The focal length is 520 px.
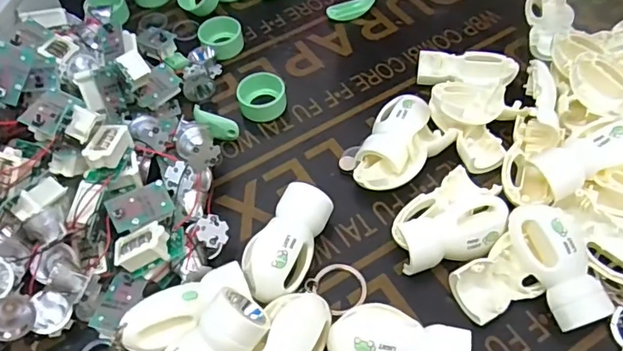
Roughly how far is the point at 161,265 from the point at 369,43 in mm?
229

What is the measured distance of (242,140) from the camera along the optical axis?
35.3 cm

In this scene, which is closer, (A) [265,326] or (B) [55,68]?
(A) [265,326]

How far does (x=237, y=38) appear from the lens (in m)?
0.40

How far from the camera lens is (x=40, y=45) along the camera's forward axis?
1.106ft

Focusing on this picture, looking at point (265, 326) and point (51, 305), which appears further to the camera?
point (51, 305)

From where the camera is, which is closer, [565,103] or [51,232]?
[51,232]

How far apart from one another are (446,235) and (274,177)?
116 mm

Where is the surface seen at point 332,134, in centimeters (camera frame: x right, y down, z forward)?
(1.4, -2.8, 35.0)

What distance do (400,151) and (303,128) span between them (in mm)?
73

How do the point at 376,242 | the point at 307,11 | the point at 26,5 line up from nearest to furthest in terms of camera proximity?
the point at 376,242, the point at 26,5, the point at 307,11

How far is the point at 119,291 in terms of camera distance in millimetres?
279

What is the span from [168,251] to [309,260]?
0.08m

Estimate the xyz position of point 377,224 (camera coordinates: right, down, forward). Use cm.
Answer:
(3.9, 2.9, 30.9)

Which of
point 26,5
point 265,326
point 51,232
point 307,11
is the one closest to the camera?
point 265,326

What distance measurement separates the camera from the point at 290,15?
426 millimetres

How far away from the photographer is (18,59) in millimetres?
296

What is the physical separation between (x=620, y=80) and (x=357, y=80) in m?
0.17

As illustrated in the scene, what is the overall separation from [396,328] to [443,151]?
0.416ft

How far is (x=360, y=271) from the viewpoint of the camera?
0.29 m

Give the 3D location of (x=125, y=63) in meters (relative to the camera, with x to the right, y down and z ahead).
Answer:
(-0.114, -0.069, 0.316)

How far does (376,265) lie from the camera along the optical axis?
292 mm

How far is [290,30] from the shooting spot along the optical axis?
1.366 ft
